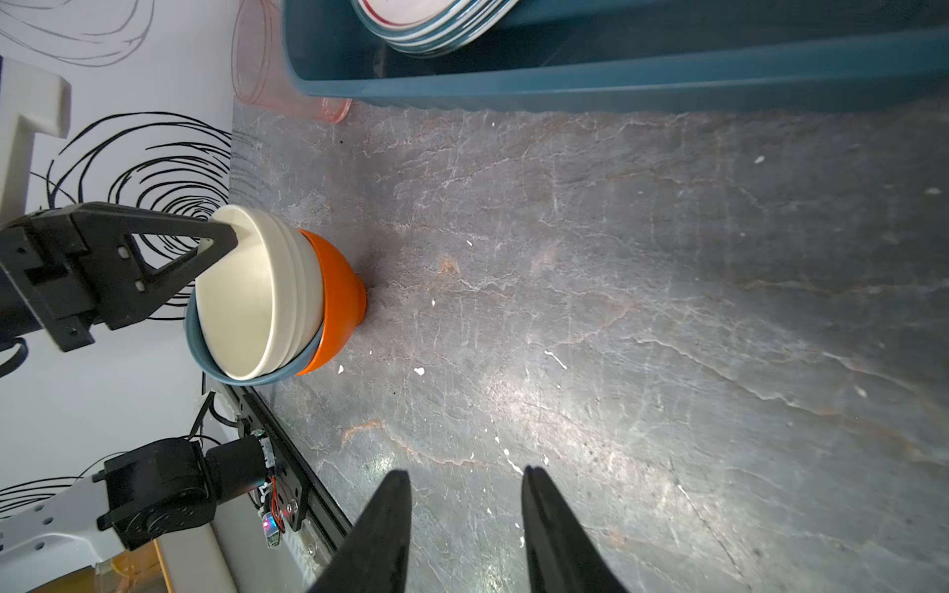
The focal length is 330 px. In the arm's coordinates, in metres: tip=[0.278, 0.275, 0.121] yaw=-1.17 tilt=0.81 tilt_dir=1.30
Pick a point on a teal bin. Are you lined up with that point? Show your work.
Teal bin: at (832, 68)
Where the gripper would land if lowered vertically: (588, 393)
Gap right in the picture ≈ 0.078 m
Gap up in the picture ≈ 0.096 m
Picture right, in the arm's axes = (cos(yaw), sin(yaw)) = (cos(-1.17), sin(-1.17)) = (0.390, -0.921)
Picture up, in the arm's axes = (-sin(yaw), cos(yaw)) = (0.921, 0.390)
Move = gap right × picture right + gap up × picture up = 0.078 × (0.390, -0.921) + 0.096 × (0.921, 0.390) = (0.119, -0.034) m
Target = tip + move = (0.278, 0.275) + (0.119, -0.034) = (0.397, 0.241) m
Distance to move = √(0.119² + (-0.034)²) = 0.124 m
Lined up (within 0.02 m)? 0.124 ≥ 0.02, so no
